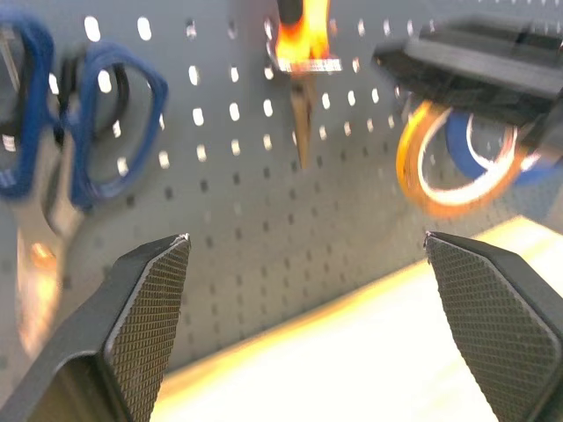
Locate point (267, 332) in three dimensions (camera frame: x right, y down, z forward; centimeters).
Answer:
(-1.3, 11.6, 33.4)

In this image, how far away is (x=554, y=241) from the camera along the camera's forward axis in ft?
1.48

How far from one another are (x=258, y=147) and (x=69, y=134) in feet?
0.36

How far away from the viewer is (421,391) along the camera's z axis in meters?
0.28

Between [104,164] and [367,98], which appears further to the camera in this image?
[367,98]

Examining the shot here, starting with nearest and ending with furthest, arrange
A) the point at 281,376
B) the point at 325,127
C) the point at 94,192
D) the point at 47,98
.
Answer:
the point at 47,98, the point at 94,192, the point at 325,127, the point at 281,376

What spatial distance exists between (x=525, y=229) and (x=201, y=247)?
0.45 metres

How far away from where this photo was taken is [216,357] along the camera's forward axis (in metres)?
0.31

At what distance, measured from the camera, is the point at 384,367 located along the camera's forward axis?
30.2 centimetres

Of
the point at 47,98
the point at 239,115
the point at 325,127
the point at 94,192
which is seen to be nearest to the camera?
the point at 47,98

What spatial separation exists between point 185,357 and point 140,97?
0.22 metres

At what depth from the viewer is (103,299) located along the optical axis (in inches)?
2.61

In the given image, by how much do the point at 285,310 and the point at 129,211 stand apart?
188 mm

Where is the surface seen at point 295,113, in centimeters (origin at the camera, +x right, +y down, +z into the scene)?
(0.9, -6.5, 22.9)

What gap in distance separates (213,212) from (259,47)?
0.11 metres

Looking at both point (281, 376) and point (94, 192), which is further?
point (281, 376)

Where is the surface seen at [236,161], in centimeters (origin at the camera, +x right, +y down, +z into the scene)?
(-3.0, -3.4, 22.8)

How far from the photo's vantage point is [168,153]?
7.92 inches

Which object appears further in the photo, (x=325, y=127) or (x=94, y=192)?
(x=325, y=127)

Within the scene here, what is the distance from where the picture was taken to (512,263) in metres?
0.07

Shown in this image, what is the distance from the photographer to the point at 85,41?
15.5 centimetres

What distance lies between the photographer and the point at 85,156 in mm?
166

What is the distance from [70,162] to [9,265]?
0.240 ft
